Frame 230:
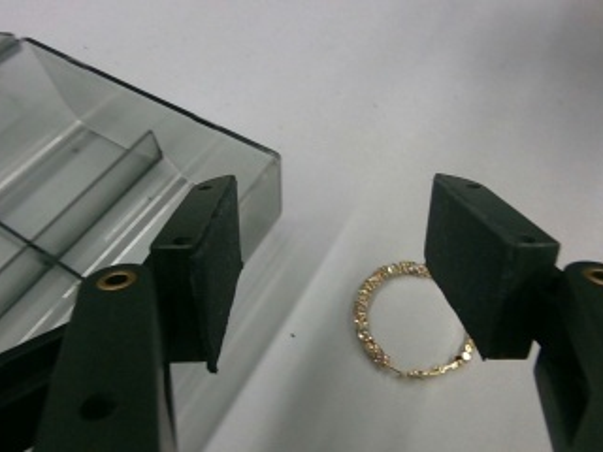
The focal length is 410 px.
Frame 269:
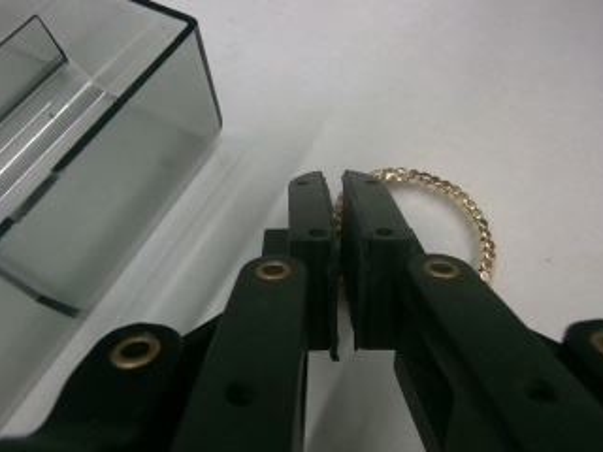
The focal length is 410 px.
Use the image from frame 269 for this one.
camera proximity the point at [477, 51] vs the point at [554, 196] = the point at [554, 196]
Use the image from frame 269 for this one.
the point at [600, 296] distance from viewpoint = 10 cm
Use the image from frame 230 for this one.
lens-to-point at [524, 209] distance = 17 cm
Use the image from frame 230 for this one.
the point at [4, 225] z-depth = 16 cm
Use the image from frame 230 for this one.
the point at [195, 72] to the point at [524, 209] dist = 18 cm
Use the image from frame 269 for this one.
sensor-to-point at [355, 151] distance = 12 cm
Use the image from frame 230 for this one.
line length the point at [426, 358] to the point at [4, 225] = 17 cm
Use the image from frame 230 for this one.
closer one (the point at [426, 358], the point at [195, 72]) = the point at [426, 358]
